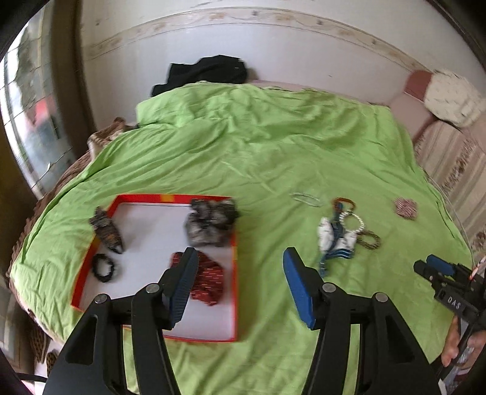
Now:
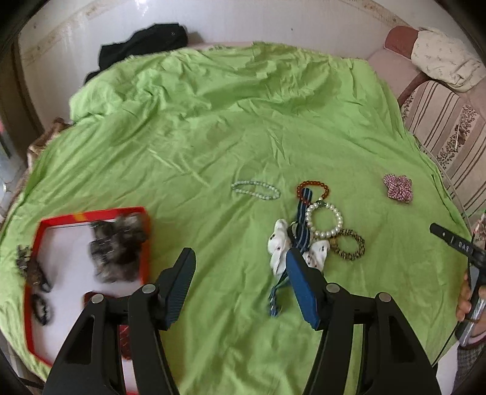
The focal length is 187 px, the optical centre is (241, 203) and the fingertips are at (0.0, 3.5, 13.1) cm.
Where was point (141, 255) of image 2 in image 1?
[230, 229]
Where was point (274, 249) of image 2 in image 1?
[323, 232]
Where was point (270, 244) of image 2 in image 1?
[319, 230]
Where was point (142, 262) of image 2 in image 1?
[232, 233]
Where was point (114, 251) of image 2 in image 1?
[218, 219]
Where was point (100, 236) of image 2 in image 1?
[204, 209]
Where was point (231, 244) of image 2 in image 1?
[293, 229]
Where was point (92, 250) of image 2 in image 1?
[190, 219]
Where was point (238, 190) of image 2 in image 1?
[295, 198]
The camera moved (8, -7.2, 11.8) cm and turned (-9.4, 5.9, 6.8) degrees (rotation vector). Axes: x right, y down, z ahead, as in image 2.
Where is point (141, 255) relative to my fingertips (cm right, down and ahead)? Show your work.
In image 1: (230, 229)
Lens distortion: too large to triangulate
Estimated depth ≈ 20.1 cm
Right of the camera ≈ -12.4 cm
Down from the camera ≈ 6.4 cm
From the fingertips = (right, down, depth) - fingertips = (-12.4, 6.4, 20.1) - (0.0, 3.5, 13.1) = (-12.4, 2.9, 7.0) cm
If I closed now, would that point be between the fingertips? no
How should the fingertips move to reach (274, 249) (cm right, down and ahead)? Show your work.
In image 1: (323, 232)
Lens distortion: small
Corrected for the turn = (323, 232) rotated by (9.4, -5.9, -6.8) degrees = (301, 192)
Disparity in y = 192 - 249 = -57 px
Pixels from centre = 192 - 203 = -11 px
Depth = (focal length · move down - pixels from centre · move ahead) / disparity = (187 · (-7.2) - (-11) · 11.8) / (-57) = (-1346.4 - (-129.8)) / (-57) = -1216.6 / (-57) = 21.3 cm
Right of the camera = (x - centre x) · depth / focal length = (274 - 241) · 21.3 / 187 = 3.8 cm
Down from the camera = (y - centre y) · depth / focal length = (249 - 203) · 21.3 / 187 = 5.2 cm
From the fingertips = (right, down, depth) - fingertips = (3.8, 5.2, 21.3) - (0.0, 3.5, 13.1) = (3.8, 1.7, 8.2) cm
If I closed now, would that point be between the fingertips? no
